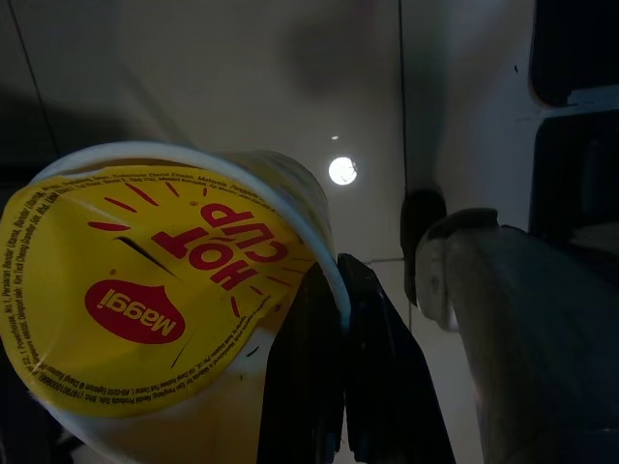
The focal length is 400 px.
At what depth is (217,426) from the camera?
121 mm

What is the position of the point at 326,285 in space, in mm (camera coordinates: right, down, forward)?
(3, 12, 82)

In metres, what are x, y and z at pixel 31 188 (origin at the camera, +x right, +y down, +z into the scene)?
(-0.057, -0.008, 0.080)

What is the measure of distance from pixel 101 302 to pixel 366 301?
78 millimetres

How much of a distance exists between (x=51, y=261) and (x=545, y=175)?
0.627m

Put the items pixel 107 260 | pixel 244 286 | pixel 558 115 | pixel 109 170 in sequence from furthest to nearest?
pixel 558 115 → pixel 244 286 → pixel 107 260 → pixel 109 170

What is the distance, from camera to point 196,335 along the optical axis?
0.132 meters

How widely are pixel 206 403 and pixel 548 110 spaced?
1.976ft

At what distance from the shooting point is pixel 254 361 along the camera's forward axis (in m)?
0.139

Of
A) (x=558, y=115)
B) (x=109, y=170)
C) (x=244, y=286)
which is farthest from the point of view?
(x=558, y=115)

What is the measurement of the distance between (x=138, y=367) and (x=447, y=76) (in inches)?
22.20

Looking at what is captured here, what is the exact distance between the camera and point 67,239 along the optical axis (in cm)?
9.7

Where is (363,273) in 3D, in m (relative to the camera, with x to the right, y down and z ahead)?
(0.011, 0.009, 0.085)

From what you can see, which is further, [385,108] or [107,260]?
[385,108]

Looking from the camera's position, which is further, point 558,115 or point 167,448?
point 558,115

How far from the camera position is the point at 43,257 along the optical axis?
0.094m

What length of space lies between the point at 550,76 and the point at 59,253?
62.9 cm

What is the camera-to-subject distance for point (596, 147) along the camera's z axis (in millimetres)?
547

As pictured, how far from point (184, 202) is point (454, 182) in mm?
544

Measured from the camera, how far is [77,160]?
0.249ft

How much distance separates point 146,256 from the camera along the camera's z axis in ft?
0.391

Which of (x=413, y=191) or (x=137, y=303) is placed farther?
(x=413, y=191)

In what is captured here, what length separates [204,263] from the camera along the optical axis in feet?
0.432
